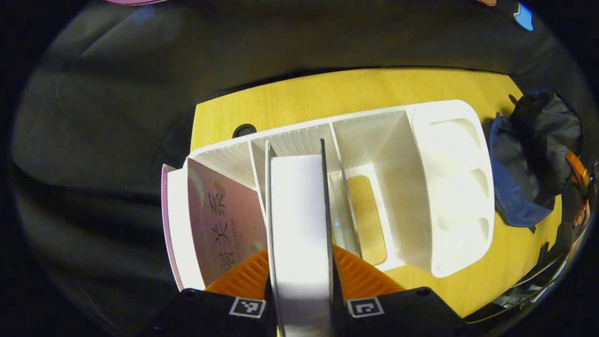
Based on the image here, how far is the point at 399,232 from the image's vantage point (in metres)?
0.271

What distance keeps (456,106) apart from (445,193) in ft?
0.381

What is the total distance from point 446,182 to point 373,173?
0.546 ft

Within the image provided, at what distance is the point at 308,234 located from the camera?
0.103 metres

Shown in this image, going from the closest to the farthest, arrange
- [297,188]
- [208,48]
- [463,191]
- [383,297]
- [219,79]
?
1. [383,297]
2. [297,188]
3. [463,191]
4. [208,48]
5. [219,79]

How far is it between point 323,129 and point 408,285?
36.4cm

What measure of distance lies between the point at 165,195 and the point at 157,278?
579 millimetres

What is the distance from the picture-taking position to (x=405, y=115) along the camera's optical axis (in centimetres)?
18.0

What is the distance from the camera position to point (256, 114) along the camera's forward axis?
417 millimetres

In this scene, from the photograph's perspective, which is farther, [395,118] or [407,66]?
[407,66]

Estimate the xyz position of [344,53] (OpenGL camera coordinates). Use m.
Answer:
(0.088, 0.259, -0.326)

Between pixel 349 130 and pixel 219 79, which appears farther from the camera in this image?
pixel 219 79

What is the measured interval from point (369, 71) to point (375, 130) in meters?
0.314

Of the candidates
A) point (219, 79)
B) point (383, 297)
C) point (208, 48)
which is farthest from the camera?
point (219, 79)

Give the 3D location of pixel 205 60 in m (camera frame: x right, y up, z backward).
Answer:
(-0.164, 0.211, -0.268)

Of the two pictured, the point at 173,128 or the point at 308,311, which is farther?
the point at 173,128

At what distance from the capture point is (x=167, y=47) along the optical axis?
0.662 feet

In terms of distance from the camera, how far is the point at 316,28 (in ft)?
0.795

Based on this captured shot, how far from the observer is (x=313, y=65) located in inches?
14.46

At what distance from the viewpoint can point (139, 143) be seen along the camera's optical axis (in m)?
0.357

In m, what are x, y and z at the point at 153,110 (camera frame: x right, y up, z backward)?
(-0.332, 0.146, -0.345)

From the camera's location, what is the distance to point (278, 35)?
0.251m

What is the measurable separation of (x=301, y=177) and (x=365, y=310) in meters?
0.084
